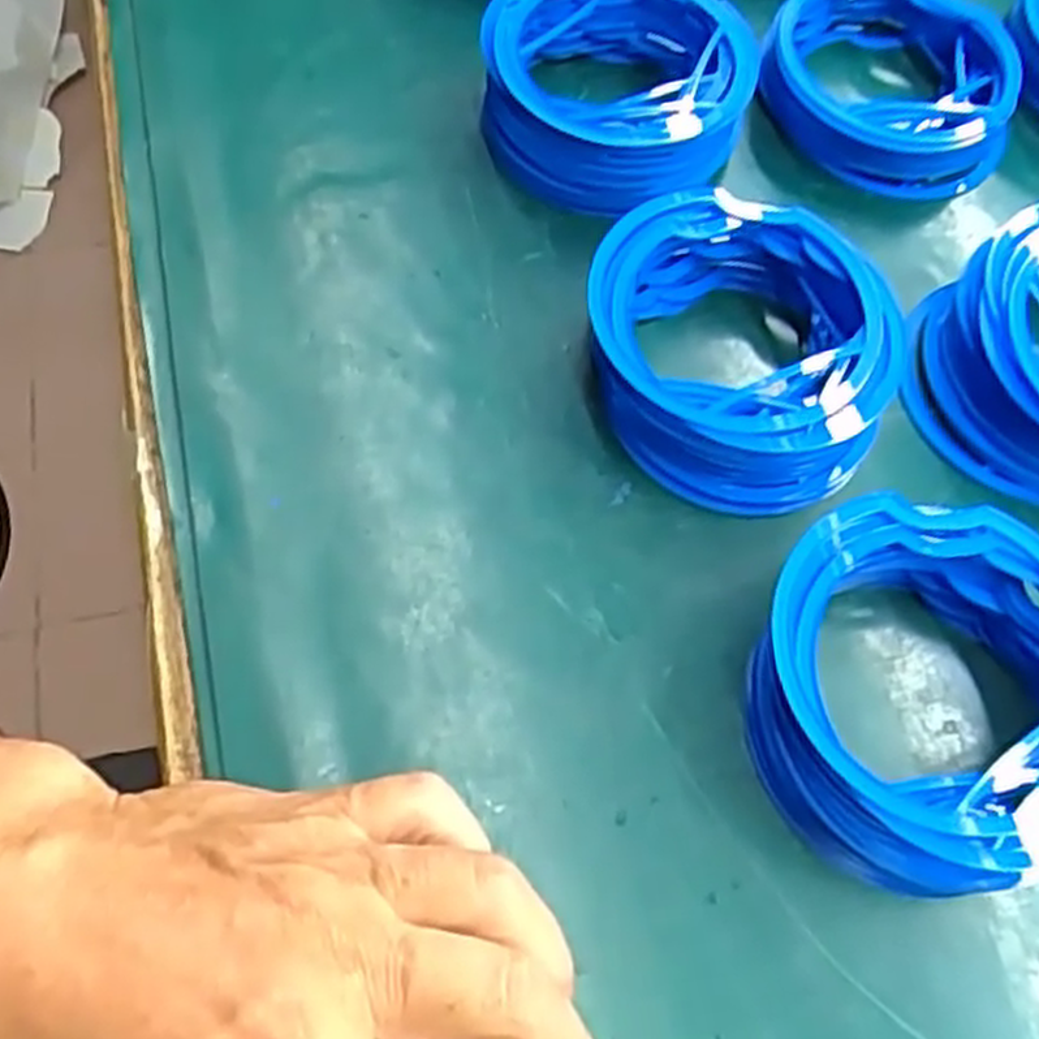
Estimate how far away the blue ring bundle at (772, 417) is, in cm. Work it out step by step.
Endpoints: (727, 191), (727, 515)
Actual size ≈ 10.8 cm
Size in the image = 515 − 191 = 324 px
Focal length ≈ 1040 px
Distance from the camera = focal length × actual size / size in the image = 1040 × 10.8 / 324 = 34.7 cm
